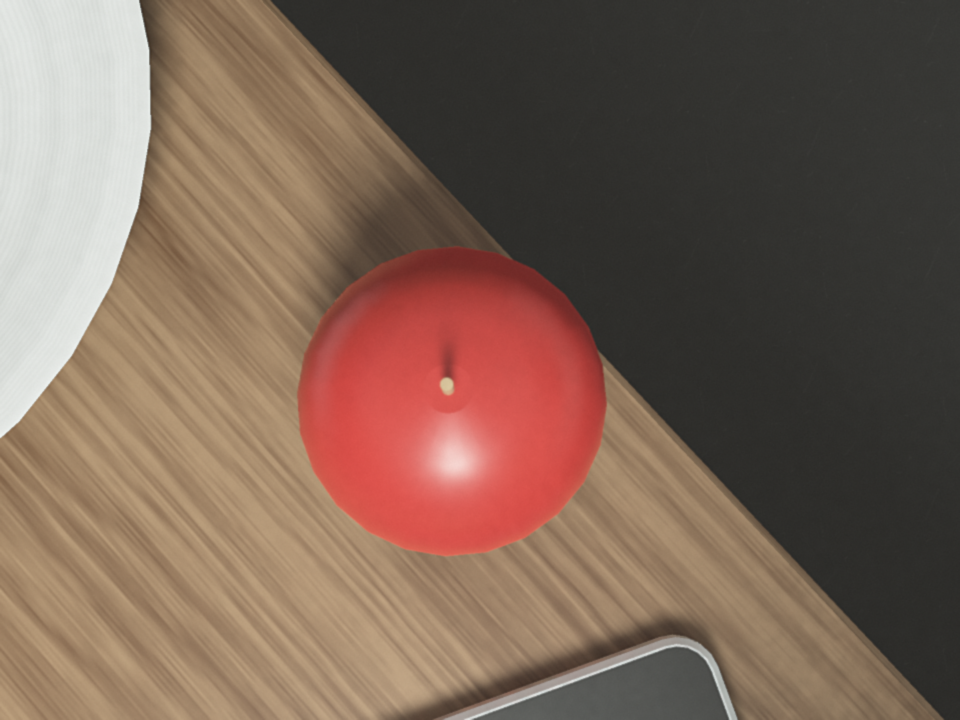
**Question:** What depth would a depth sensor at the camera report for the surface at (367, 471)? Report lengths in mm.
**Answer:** 250

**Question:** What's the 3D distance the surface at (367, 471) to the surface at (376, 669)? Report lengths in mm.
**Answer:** 76

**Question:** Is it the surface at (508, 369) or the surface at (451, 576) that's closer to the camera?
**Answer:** surface at (508, 369)

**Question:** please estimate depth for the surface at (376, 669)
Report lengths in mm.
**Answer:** 303

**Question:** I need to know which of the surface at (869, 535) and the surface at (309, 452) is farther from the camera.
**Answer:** surface at (869, 535)

